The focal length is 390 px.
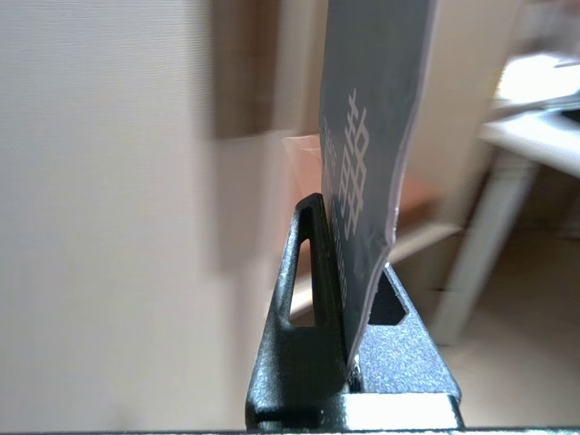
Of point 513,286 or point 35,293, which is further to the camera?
point 513,286

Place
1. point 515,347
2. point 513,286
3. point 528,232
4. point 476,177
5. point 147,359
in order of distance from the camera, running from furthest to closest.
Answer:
point 528,232 → point 513,286 → point 515,347 → point 476,177 → point 147,359

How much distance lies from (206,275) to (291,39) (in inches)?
9.95

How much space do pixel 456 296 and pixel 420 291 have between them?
0.107 meters

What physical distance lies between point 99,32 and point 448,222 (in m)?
0.975

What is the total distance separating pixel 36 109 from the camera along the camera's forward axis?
256mm

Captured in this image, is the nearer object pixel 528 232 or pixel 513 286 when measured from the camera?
pixel 513 286

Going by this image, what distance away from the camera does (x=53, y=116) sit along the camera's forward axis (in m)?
0.264

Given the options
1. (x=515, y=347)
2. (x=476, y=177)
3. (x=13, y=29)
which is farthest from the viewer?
(x=515, y=347)

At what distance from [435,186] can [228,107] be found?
0.834m

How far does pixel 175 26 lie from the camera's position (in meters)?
0.286

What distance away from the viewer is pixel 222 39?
0.295 m

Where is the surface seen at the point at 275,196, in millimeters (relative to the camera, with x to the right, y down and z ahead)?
(-16, -23, 438)

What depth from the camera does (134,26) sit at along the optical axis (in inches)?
10.63

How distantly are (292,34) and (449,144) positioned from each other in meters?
0.770

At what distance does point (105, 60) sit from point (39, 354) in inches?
10.16

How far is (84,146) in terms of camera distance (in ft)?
0.936

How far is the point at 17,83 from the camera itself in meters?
0.243

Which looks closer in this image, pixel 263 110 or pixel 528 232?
pixel 263 110

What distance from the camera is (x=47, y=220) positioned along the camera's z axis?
0.963 ft

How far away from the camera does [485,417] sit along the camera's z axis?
1060 millimetres

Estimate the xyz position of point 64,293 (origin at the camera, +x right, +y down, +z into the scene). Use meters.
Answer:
(-0.191, 0.065, 0.331)

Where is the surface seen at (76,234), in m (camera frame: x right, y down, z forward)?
(-0.171, 0.013, 0.313)
